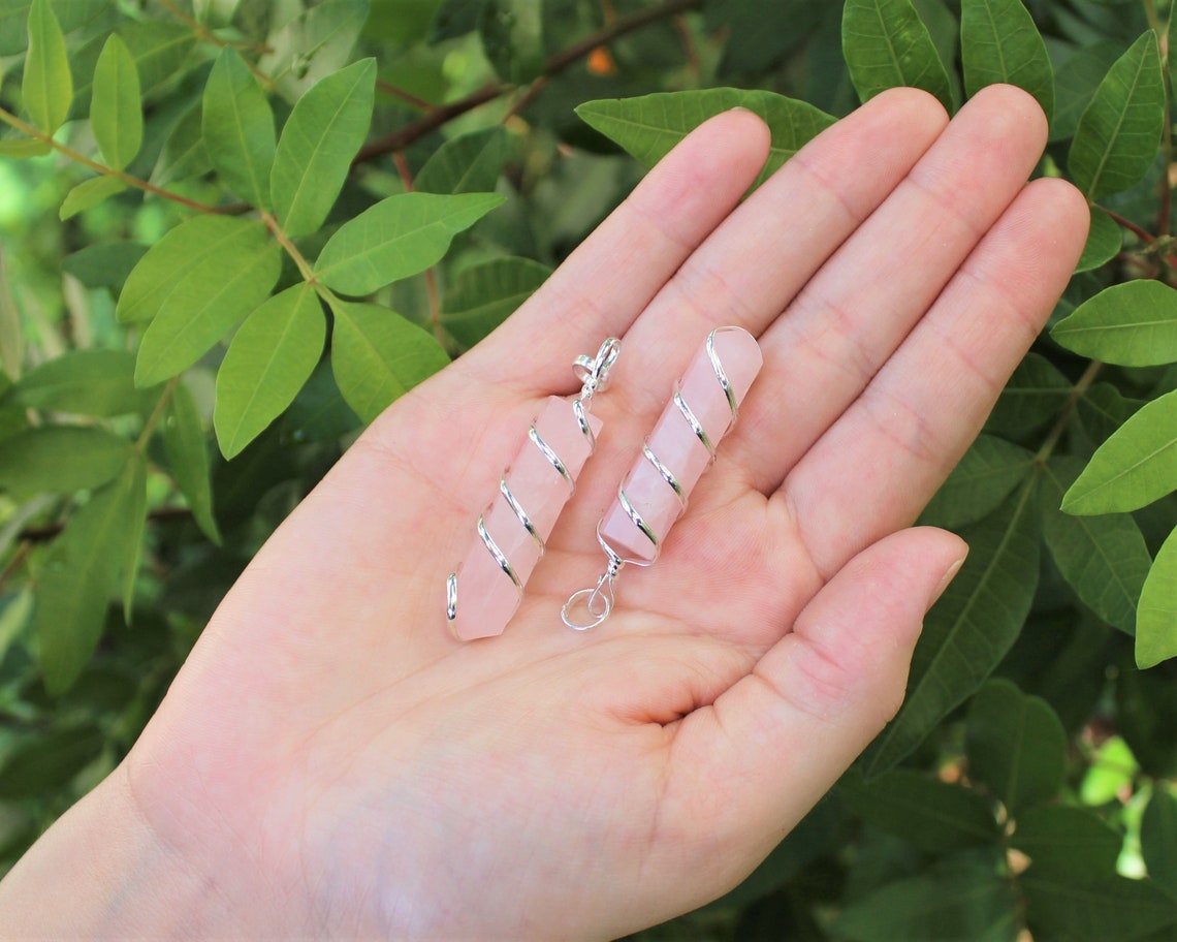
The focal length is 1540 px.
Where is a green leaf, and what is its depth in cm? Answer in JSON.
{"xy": [966, 627], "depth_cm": 23.8}
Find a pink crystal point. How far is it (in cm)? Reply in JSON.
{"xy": [506, 526], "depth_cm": 24.6}
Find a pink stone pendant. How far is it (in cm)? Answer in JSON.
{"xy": [670, 464], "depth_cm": 24.6}
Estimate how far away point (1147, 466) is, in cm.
20.9
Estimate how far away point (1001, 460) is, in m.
0.25
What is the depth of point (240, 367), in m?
0.23
